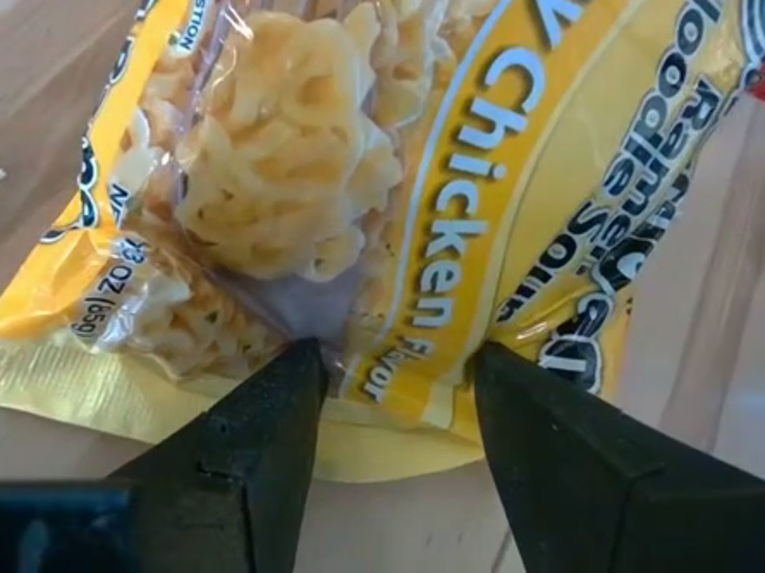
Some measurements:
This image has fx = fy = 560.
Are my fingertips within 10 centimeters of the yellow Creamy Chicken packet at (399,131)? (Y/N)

Y.

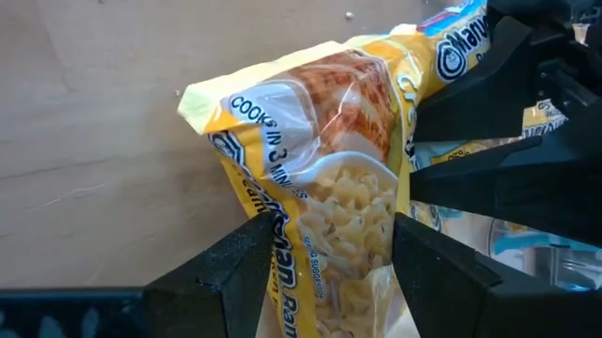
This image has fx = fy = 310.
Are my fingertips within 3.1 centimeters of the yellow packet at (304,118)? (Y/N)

N.

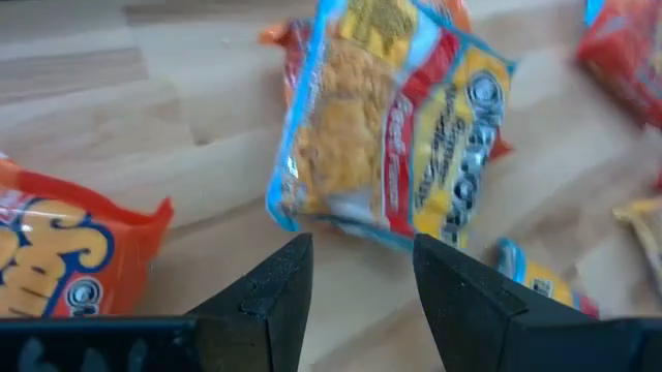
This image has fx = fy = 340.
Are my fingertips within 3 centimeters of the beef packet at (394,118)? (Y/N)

N.

